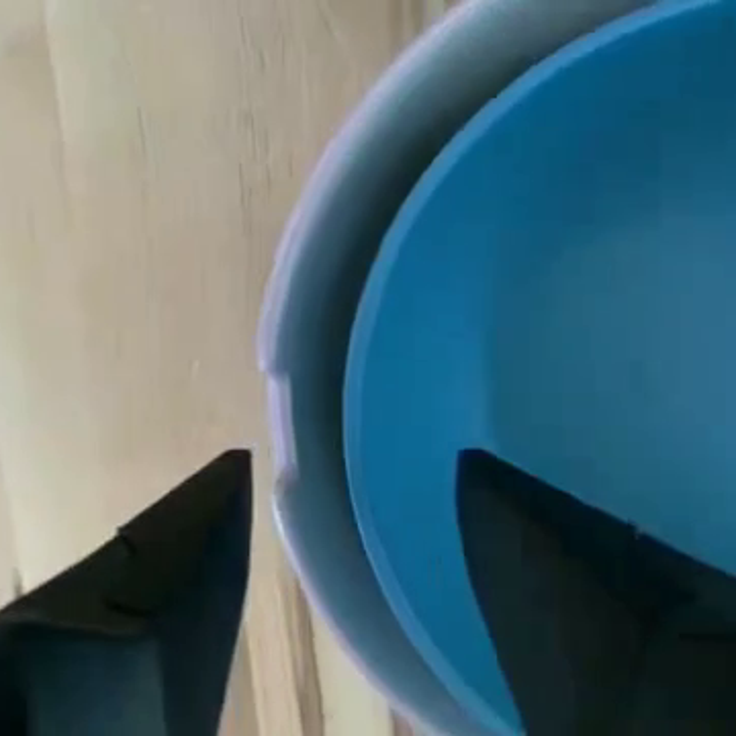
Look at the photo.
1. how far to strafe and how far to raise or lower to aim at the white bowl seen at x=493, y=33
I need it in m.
right by 0.026, up by 0.071
